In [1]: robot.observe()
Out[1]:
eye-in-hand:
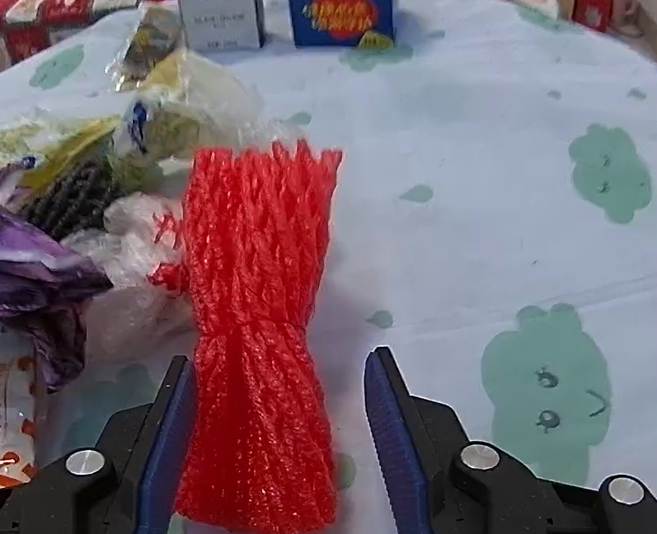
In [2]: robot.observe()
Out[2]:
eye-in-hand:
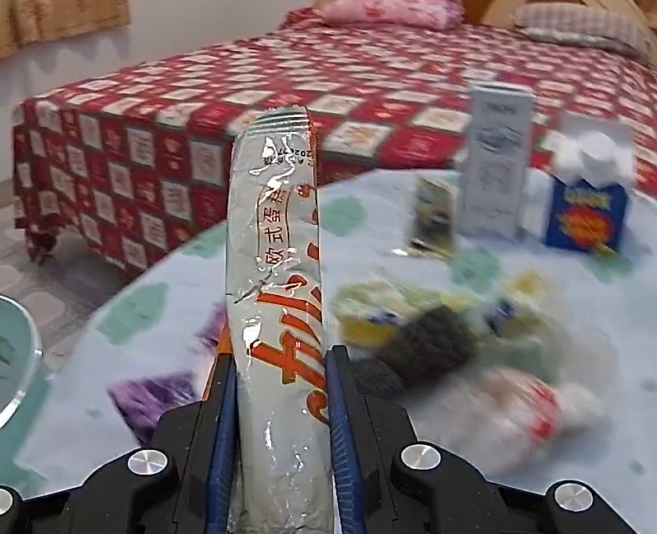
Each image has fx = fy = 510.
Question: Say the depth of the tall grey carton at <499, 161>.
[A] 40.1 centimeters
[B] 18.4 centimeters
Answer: [A]

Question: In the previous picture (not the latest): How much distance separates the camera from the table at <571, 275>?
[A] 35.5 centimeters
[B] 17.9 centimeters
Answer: [B]

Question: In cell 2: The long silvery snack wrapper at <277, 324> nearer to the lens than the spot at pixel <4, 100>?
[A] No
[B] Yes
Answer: [B]

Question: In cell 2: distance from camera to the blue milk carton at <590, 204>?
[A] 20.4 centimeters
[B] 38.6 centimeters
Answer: [B]

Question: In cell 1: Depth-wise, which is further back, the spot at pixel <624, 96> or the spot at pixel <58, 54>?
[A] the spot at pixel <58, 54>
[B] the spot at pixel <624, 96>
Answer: [A]

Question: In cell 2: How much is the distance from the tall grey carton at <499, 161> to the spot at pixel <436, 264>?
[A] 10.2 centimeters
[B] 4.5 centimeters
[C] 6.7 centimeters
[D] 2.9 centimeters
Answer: [A]

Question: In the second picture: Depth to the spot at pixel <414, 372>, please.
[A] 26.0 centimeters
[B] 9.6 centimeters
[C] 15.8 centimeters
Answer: [A]

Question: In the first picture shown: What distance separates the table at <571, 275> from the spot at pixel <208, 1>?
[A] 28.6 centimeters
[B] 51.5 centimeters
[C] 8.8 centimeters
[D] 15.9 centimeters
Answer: [A]

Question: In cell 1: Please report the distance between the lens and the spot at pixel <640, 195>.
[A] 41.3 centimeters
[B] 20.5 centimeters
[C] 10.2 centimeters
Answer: [B]

